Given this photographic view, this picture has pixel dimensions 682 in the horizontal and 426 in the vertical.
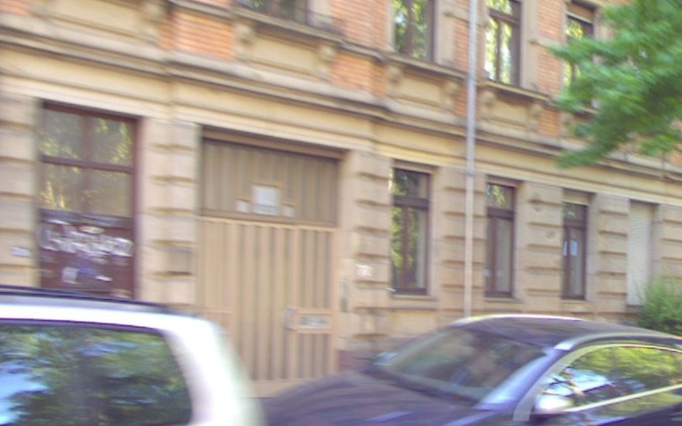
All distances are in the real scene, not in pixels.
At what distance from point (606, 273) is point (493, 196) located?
2641 mm

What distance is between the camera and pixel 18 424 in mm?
3215

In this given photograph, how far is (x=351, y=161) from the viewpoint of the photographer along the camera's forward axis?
1249 centimetres

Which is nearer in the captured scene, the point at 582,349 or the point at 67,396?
the point at 67,396

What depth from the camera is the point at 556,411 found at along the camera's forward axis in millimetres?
5226

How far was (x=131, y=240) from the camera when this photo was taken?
35.7 feet

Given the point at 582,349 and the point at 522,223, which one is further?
the point at 522,223

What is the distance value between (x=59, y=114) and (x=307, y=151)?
3281mm

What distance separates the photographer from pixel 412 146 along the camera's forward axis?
13.1 meters

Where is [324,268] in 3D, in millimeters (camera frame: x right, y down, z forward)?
(-223, 794, 12451)

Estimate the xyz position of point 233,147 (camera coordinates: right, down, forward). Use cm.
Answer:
(-144, -83, 1176)

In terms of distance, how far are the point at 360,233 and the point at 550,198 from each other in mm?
4386

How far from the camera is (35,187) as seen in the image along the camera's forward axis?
1016cm

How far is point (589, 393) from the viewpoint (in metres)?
5.80

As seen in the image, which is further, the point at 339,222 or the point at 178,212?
the point at 339,222

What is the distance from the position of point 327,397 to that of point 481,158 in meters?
9.15

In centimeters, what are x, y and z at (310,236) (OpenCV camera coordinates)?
(-42, 34, 1234)

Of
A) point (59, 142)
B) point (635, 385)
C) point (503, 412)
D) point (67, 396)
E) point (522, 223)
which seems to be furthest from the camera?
point (522, 223)

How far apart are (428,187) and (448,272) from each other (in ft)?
4.49

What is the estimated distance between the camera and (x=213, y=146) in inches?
456

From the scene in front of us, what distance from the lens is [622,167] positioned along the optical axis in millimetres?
16121

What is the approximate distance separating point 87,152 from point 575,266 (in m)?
9.81

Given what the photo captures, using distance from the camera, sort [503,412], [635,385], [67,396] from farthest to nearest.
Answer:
[635,385] > [503,412] > [67,396]
